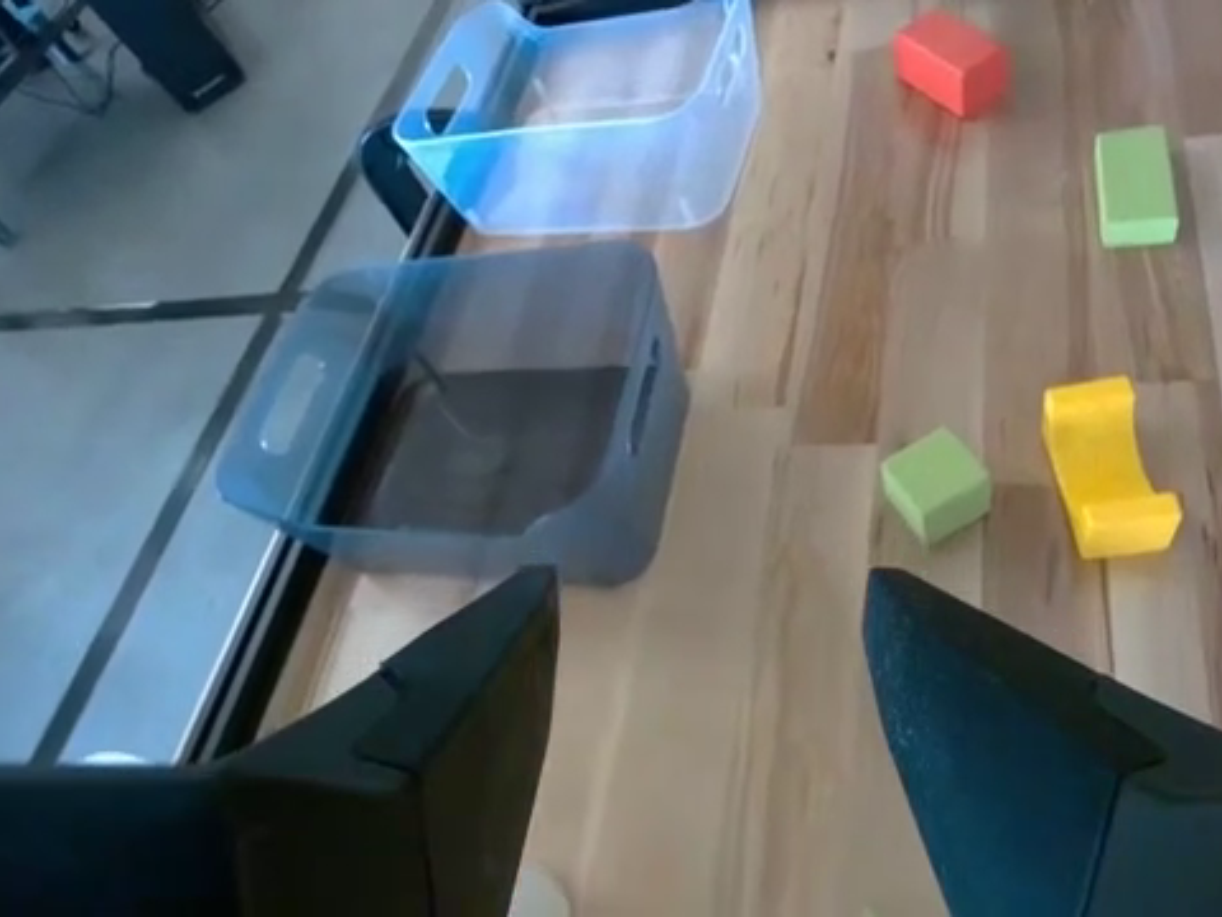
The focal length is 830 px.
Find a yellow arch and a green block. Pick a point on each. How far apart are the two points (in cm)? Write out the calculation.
Yellow arch: pixel (1121, 513), depth ≈ 28.9 cm
Green block: pixel (1139, 212), depth ≈ 36.9 cm
Gap across the image ≈ 14.2 cm
Depth gap = 36.9 − 28.9 = 8.0 cm
Straight-line distance = √(gap across the image² + depth gap²) = √(14.2² + 8.0²) = 16.3 cm
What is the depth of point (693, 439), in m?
0.399
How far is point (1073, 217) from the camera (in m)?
0.396
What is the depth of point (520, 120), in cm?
58.7
